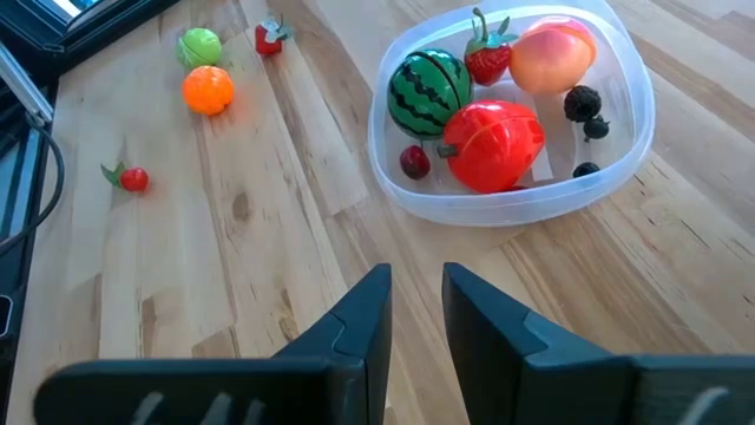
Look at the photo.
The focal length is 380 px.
- After rotating the image 180 degrees, is the peach-coloured ball at (555, 47) on the right or left of the dark-striped green watermelon at (431, 80)?
= left
- If a robot asked for the rightmost of the peach-coloured ball at (555, 47) and the orange ball at (208, 84) picked the peach-coloured ball at (555, 47), did it make a mistake?
= no
- If a text caption were centered exactly between the green ball at (197, 47) and the dark-striped green watermelon at (431, 80), on which side of the caption would the green ball at (197, 47) be: right or left?
= left
- If the lens is focused on the orange ball at (208, 84), should I tell the photographer to turn the focus nearer or farther to sharpen the dark-striped green watermelon at (431, 80)?
= nearer
- If a point cloud filter discards everything beyond a cutoff distance, which of the dark-striped green watermelon at (431, 80) or the orange ball at (208, 84) could survive while the other is cut?
= the dark-striped green watermelon
